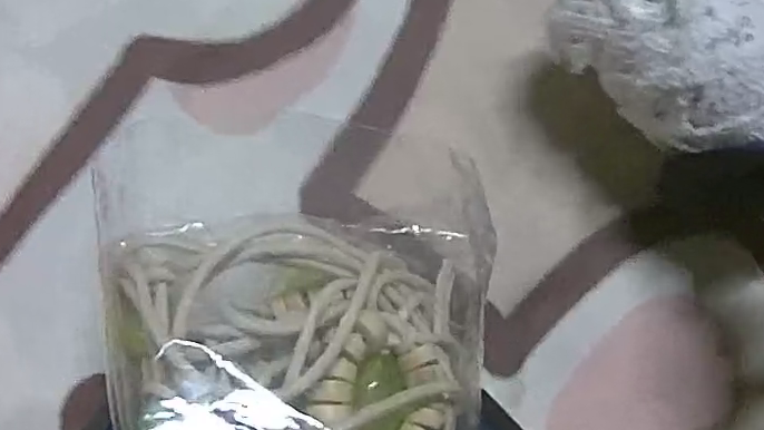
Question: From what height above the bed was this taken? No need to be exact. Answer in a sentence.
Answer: It's 19 centimetres up.

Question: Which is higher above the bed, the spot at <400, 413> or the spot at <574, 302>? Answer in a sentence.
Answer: The spot at <400, 413> is higher.

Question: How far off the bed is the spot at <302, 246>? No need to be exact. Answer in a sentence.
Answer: Its height is 6 centimetres.

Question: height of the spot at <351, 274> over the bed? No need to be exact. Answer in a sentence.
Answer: Its height is 6 centimetres.

